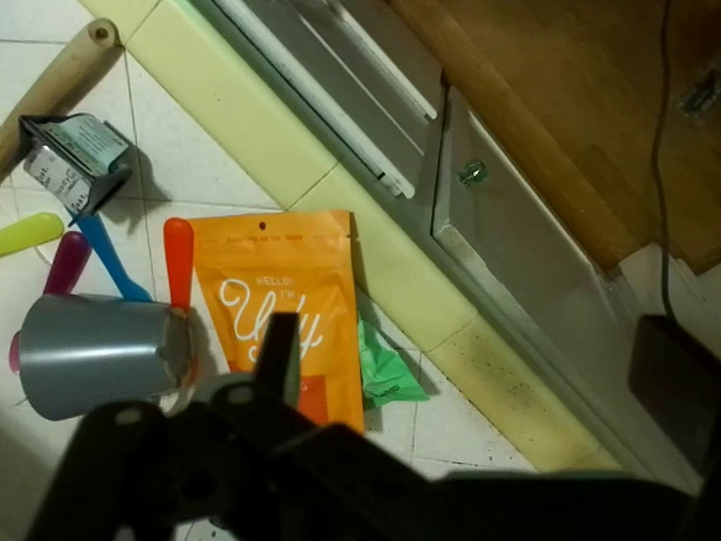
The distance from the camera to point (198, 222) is 45.8 cm.
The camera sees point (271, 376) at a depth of 12.7 cm.
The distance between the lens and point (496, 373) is 47.2 cm.
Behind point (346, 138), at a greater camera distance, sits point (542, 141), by 74.1 cm.
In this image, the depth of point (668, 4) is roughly 112.2 cm.
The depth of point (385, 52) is 77.9 cm.
